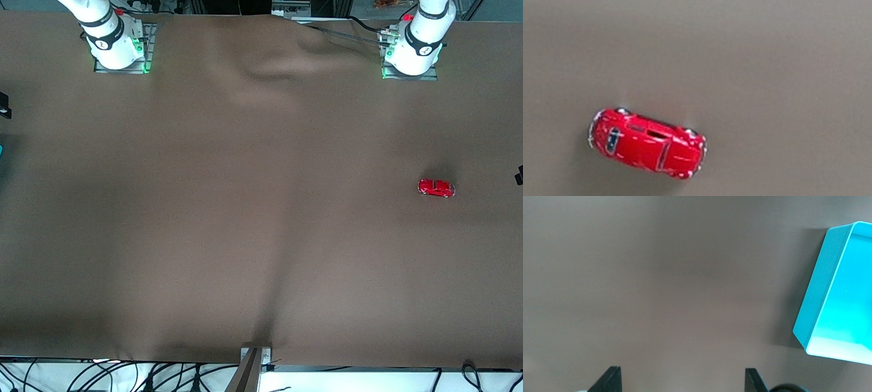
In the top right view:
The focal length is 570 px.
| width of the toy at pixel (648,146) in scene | 4.7 centimetres. |
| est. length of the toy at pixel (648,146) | 11.2 centimetres. |
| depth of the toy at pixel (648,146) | 52.4 centimetres. |
